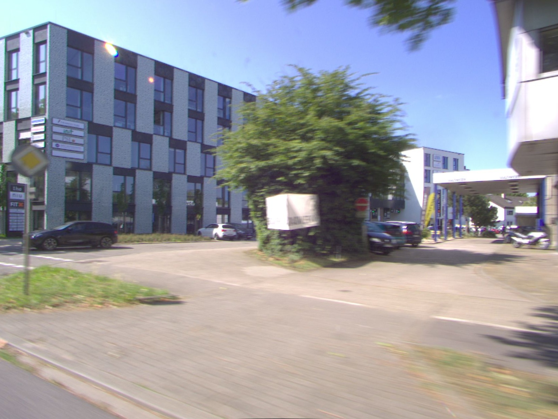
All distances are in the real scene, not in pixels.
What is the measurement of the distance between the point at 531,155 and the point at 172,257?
1451 centimetres

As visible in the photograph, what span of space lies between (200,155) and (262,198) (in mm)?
27356

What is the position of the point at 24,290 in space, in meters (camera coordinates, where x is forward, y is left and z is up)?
(6.53, 4.89, -1.50)

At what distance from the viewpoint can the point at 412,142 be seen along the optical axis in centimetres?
1429

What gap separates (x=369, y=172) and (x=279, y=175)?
13.9 ft

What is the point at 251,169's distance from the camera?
614 inches

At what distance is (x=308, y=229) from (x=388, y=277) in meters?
5.62

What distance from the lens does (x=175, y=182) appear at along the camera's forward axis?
125 feet

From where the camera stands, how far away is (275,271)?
10410 millimetres

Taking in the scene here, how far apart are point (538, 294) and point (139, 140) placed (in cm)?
3558

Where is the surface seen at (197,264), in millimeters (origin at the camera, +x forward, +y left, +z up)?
(11726, 2788, -1811)

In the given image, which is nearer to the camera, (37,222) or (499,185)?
(499,185)

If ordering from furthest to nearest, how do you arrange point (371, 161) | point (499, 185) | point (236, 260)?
point (499, 185), point (371, 161), point (236, 260)

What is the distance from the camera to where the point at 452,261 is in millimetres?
14034

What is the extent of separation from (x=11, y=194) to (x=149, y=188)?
12.9m

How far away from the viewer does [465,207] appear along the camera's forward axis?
4363cm

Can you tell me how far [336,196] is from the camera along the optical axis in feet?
47.1

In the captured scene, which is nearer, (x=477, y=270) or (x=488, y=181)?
(x=477, y=270)

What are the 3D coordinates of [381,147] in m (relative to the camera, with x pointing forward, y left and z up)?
(13.62, -4.04, 2.36)

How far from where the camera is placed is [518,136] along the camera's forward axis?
11.7 metres

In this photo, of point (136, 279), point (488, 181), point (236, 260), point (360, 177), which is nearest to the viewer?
point (136, 279)

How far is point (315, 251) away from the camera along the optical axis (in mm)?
13852

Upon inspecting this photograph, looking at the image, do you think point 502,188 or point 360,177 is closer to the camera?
point 360,177
